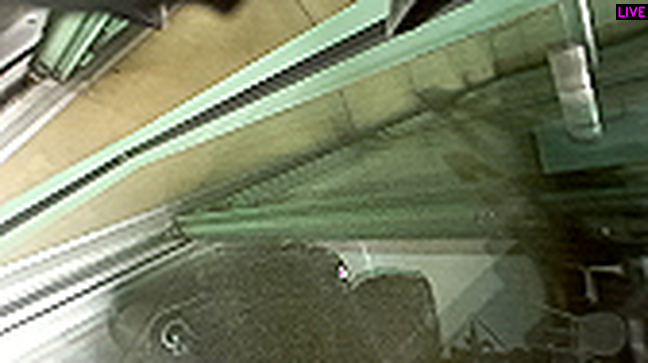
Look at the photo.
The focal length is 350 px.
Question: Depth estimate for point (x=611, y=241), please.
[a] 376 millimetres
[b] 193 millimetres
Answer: [b]

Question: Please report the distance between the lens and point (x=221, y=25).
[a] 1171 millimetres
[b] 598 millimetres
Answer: [a]

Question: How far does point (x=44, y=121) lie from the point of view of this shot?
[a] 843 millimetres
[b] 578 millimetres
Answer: [a]

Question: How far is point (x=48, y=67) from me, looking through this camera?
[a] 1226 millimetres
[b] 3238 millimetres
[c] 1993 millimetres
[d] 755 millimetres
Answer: [d]

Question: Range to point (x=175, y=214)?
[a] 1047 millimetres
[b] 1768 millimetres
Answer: [a]

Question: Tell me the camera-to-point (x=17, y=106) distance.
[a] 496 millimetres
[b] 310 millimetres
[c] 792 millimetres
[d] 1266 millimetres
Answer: [c]

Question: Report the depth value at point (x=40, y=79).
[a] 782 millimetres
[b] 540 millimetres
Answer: [a]

